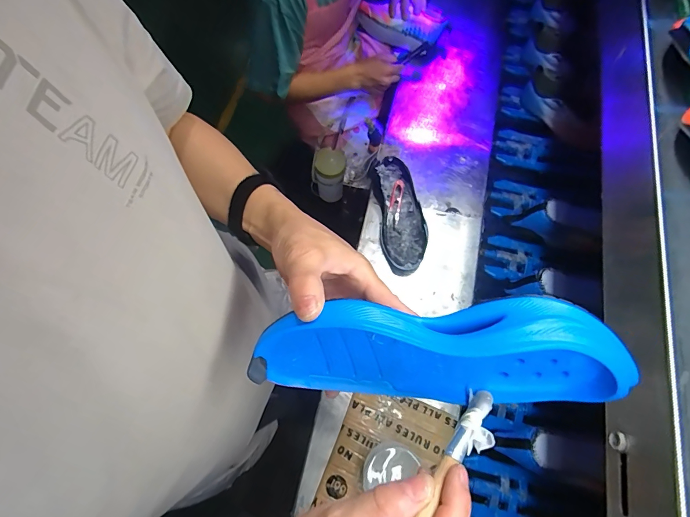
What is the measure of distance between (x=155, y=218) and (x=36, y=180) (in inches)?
3.11

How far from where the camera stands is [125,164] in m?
0.24

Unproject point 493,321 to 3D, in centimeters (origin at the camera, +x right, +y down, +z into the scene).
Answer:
(9.8, 4.2, 24.0)

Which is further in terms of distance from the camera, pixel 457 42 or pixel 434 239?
pixel 457 42

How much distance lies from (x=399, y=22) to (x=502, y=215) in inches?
20.96

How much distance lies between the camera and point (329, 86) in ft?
2.90

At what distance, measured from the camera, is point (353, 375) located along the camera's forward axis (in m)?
0.30

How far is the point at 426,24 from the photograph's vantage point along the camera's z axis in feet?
2.84

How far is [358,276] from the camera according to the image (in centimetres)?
30.1

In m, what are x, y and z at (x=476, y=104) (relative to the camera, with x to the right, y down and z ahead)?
(0.320, -0.377, 0.882)

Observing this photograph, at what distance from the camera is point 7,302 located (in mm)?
173

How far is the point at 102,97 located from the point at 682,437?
1.516 feet

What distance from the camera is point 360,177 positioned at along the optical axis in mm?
859

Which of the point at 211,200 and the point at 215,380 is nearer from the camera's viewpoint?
the point at 215,380

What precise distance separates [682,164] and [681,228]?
74 millimetres

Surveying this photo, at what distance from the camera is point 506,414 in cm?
65.5

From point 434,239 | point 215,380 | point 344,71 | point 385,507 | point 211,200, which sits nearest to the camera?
point 385,507

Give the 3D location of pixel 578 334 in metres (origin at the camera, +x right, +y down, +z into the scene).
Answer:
(0.141, 0.046, 0.219)

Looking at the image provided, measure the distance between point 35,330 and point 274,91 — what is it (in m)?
0.83

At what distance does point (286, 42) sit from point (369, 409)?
0.76 metres

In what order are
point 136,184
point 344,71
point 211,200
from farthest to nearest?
point 344,71 → point 211,200 → point 136,184

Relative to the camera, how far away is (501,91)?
3.077ft

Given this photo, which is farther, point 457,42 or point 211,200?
point 457,42
